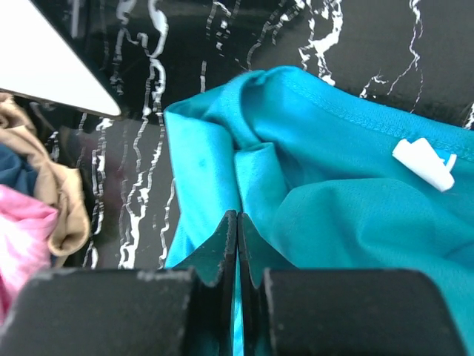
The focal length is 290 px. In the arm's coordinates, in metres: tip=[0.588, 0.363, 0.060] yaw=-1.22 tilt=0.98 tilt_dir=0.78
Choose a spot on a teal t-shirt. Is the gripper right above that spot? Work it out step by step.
Teal t-shirt: pixel (275, 146)
Going straight down, the gripper lands at: (272, 210)
Error right in the picture ≈ 0.011 m
Error up in the picture ≈ 0.039 m
Picture right, in the arm's axes = (cos(yaw), sin(yaw)) = (cos(-1.22), sin(-1.22)) = (0.344, -0.939)
Picture up, in the arm's axes = (-sin(yaw), cos(yaw)) = (0.939, 0.344)
Move = error right × picture right + error up × picture up = 0.011 × (0.344, -0.939) + 0.039 × (0.939, 0.344) = (0.040, 0.003) m
Target = tip + move = (0.588, 0.363) + (0.040, 0.003) = (0.628, 0.366) m
Length of the move = √(0.040² + 0.003²) = 0.040 m
Lined up (within 0.02 m)? 0.040 ≥ 0.02, so no
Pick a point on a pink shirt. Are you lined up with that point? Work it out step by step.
Pink shirt: pixel (28, 220)
Going straight down, the gripper lands at: (272, 210)
Error right in the picture ≈ -0.217 m
Error up in the picture ≈ -0.016 m
Picture right, in the arm's axes = (cos(yaw), sin(yaw)) = (cos(-1.22), sin(-1.22)) = (0.344, -0.939)
Picture up, in the arm's axes = (-sin(yaw), cos(yaw)) = (0.939, 0.344)
Move = error right × picture right + error up × picture up = -0.217 × (0.344, -0.939) + (-0.016) × (0.939, 0.344) = (-0.090, 0.198) m
Target = tip + move = (0.588, 0.363) + (-0.090, 0.198) = (0.498, 0.561) m
Length of the move = √((-0.090)² + 0.198²) = 0.217 m
Lined up (within 0.02 m)? 0.217 ≥ 0.02, so no
